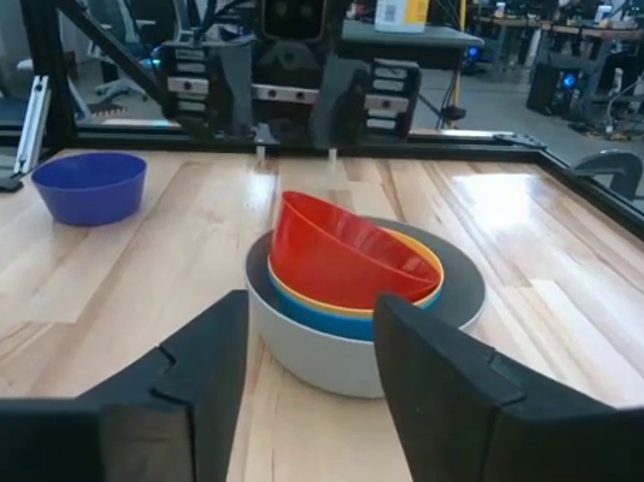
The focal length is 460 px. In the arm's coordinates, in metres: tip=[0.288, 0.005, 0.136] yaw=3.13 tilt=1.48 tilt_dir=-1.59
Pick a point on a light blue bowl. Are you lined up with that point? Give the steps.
Light blue bowl: pixel (345, 326)
Where the gripper would land, going straight down: below the image
Error right in the image ≈ 0.030 m
Error up in the image ≈ 0.112 m
Image right, in the arm's axes = (cos(yaw), sin(yaw)) = (cos(3.13), sin(3.13)) = (-1.000, 0.012)
Image up, in the arm's axes = (-sin(yaw), cos(yaw)) = (-0.012, -1.000)
Move = error right × image right + error up × image up = 0.030 × (-1.000, 0.012) + 0.112 × (-0.012, -1.000) = (-0.031, -0.112) m
New position = tip + move = (0.288, 0.005) + (-0.031, -0.112) = (0.257, -0.107) m
Length of the move = √((-0.031)² + (-0.112)²) = 0.116 m
Lined up (within 0.02 m)? 0.116 ≥ 0.02, so no
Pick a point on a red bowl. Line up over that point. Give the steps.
Red bowl: pixel (342, 261)
Where the gripper would land, going straight down: below the image
Error right in the image ≈ 0.026 m
Error up in the image ≈ 0.122 m
Image right, in the arm's axes = (cos(yaw), sin(yaw)) = (cos(3.13), sin(3.13)) = (-1.000, 0.012)
Image up, in the arm's axes = (-sin(yaw), cos(yaw)) = (-0.012, -1.000)
Move = error right × image right + error up × image up = 0.026 × (-1.000, 0.012) + 0.122 × (-0.012, -1.000) = (-0.027, -0.122) m
New position = tip + move = (0.288, 0.005) + (-0.027, -0.122) = (0.261, -0.117) m
Length of the move = √((-0.027)² + (-0.122)²) = 0.125 m
Lined up before moving (within 0.02 m)? 0.125 ≥ 0.02, so no
